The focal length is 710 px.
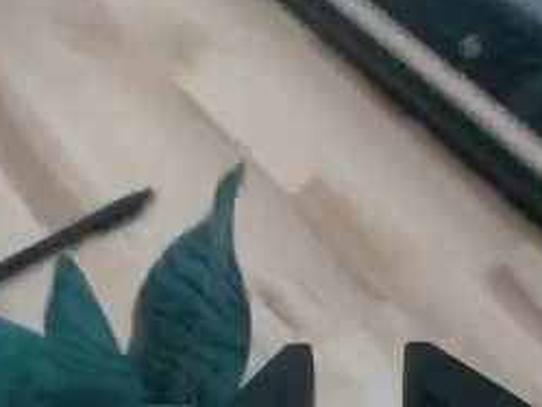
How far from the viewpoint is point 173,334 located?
0.226 metres

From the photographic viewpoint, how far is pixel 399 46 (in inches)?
18.90

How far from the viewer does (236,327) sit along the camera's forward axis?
225 millimetres

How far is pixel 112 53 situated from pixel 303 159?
0.172 m

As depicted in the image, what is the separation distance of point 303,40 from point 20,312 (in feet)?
0.867

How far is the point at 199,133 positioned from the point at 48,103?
114mm

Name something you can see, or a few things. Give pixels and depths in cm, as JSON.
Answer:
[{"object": "green plant", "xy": [27, 373], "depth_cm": 21.8}]

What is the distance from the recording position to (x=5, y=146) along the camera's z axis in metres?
0.493

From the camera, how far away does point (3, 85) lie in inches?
20.51

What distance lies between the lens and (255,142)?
47.0 cm

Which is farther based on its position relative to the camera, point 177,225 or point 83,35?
point 83,35

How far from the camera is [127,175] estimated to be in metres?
0.468

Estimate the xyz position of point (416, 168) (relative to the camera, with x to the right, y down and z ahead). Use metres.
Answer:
(0.092, -0.021, 0.447)

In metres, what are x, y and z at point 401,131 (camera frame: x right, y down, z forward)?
(0.085, -0.046, 0.461)

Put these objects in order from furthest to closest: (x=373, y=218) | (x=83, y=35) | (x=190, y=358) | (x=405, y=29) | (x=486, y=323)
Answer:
(x=405, y=29)
(x=83, y=35)
(x=373, y=218)
(x=486, y=323)
(x=190, y=358)

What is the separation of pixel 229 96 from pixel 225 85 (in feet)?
0.035

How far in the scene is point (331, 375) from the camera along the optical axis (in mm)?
386

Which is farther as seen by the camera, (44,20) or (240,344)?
(44,20)
